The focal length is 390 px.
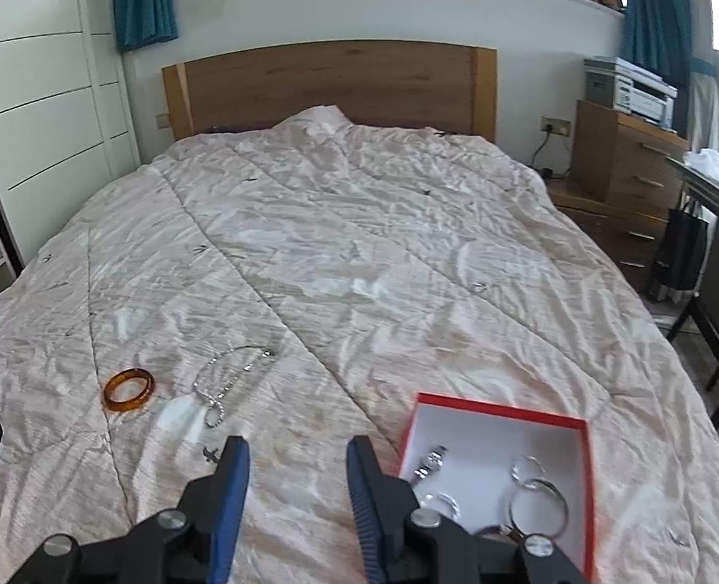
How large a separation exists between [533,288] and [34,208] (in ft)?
5.239

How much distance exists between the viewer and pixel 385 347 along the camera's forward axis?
0.506 m

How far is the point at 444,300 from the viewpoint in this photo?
619 millimetres

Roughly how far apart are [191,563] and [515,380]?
0.475 metres

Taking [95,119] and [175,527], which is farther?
[95,119]

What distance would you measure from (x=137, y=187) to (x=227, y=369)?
99.2cm

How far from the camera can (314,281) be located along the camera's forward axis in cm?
64.6

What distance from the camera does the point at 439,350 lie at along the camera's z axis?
0.494m

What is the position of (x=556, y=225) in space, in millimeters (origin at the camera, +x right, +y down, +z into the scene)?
(484, -175, 845)

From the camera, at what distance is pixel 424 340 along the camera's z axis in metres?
0.526

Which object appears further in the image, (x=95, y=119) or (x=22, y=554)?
(x=95, y=119)

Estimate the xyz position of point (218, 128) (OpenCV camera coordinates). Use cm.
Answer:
(-65.8, -83.6, 170.2)

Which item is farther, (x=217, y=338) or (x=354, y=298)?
(x=354, y=298)

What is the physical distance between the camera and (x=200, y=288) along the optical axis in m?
0.619

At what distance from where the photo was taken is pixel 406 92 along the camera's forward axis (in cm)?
158.8

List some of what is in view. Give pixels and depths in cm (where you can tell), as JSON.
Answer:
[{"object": "red box", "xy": [495, 408], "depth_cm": 39.0}, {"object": "necklace", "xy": [220, 385]}, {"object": "bangle", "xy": [128, 397]}]

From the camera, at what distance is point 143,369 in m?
0.466

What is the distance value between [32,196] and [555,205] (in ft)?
6.912
